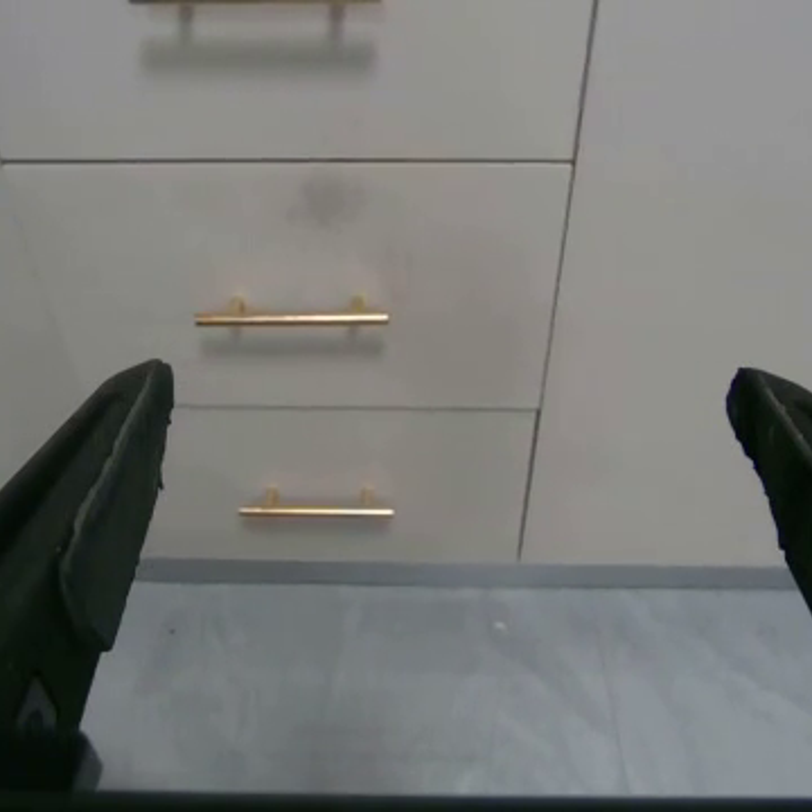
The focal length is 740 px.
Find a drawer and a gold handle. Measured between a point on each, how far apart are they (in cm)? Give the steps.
Drawer: at (163, 240), depth ≈ 56.7 cm
Gold handle: at (267, 508), depth ≈ 76.9 cm
Gap in the image plane ≈ 24.0 cm
Depth gap = 76.9 − 56.7 = 20.2 cm
Total distance = √(gap in the image plane² + depth gap²) = √(24.0² + 20.2²) = 31.4 cm
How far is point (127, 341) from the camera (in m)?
0.634
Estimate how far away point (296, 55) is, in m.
0.475
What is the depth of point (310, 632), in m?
0.802
